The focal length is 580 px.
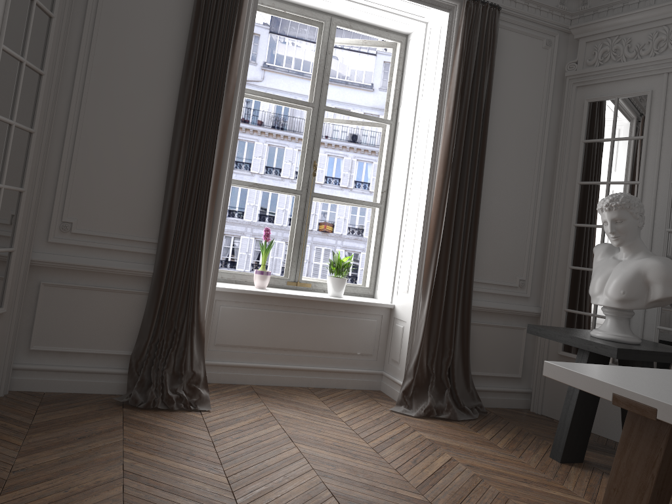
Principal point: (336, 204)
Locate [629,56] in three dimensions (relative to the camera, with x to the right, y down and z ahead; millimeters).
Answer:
(2209, -1119, 4362)

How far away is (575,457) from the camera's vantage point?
347 centimetres

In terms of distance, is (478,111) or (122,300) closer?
(122,300)

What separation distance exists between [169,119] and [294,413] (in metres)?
2.06

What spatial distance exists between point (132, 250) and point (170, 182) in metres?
0.50

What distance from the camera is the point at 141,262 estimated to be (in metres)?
3.70

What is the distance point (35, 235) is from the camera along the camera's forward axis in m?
3.49

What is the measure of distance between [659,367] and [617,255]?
2.87ft

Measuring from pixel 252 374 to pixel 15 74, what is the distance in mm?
2531

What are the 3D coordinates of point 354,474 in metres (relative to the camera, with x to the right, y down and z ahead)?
(0.09, 1.32, 2.84)

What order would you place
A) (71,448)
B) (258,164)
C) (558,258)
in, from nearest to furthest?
(71,448) < (558,258) < (258,164)

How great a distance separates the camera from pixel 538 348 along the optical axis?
15.2 ft

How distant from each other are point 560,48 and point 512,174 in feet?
3.87

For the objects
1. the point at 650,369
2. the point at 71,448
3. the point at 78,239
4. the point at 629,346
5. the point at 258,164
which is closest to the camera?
the point at 650,369

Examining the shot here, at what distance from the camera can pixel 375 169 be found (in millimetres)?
7944

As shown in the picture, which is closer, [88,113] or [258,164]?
[88,113]

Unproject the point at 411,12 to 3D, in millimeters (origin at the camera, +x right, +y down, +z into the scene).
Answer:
(612, -1556, 4683)

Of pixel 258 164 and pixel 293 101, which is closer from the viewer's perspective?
pixel 293 101

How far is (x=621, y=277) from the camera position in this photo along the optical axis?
3498 millimetres

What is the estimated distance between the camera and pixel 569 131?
185 inches

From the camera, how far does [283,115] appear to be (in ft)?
25.3

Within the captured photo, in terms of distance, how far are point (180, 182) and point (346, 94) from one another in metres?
4.57

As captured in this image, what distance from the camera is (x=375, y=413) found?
3950 millimetres
